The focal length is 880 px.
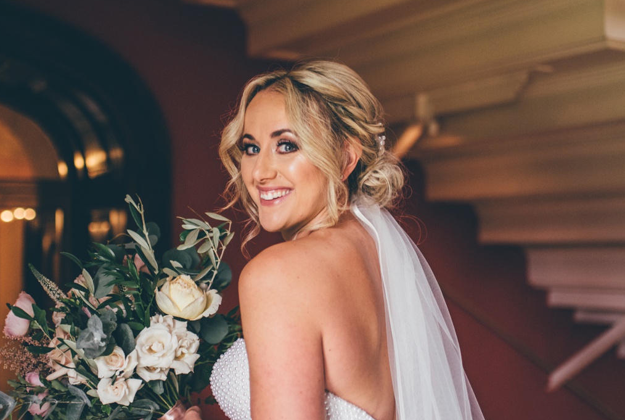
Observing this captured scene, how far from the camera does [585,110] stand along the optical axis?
10.0ft

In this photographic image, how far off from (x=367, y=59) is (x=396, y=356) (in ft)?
6.40

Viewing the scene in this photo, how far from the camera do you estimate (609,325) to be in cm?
465

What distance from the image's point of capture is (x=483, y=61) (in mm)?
2957

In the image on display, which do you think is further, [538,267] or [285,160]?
[538,267]

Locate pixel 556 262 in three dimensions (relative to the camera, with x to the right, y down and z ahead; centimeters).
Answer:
(122, 26, 443)

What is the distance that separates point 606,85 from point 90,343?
2022mm

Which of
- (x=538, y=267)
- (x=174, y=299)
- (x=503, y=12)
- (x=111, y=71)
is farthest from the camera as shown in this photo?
(x=538, y=267)

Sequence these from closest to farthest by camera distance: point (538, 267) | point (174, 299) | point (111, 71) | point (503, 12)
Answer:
point (174, 299)
point (503, 12)
point (111, 71)
point (538, 267)

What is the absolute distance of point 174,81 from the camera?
3.66 meters

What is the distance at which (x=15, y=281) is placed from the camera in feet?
12.6

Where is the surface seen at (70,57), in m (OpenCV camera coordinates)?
(-0.94, -0.59, 3.40)

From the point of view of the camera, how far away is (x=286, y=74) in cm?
179

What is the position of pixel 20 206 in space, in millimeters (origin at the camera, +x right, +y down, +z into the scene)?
(-1276, -16, 3840)

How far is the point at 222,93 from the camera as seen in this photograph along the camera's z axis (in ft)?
12.3

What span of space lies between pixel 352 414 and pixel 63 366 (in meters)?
0.56

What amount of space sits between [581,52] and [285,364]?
1603 millimetres

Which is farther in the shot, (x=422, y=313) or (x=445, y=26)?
(x=445, y=26)

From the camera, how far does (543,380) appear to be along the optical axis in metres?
4.54

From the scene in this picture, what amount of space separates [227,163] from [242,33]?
6.28 ft

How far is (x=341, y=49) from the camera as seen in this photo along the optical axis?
136 inches

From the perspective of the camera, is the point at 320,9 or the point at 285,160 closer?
the point at 285,160

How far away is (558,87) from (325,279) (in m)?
1.91
